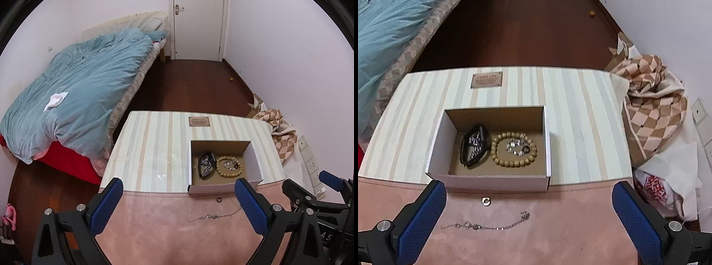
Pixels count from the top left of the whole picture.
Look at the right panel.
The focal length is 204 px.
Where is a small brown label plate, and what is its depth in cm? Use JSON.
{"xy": [486, 80], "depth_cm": 46.1}
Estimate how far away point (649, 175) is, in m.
0.61
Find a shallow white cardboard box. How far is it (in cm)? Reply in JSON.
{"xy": [491, 144], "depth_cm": 35.5}
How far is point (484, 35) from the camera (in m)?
1.38
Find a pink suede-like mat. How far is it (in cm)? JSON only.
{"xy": [517, 263], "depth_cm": 24.9}
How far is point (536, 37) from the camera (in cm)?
132.6
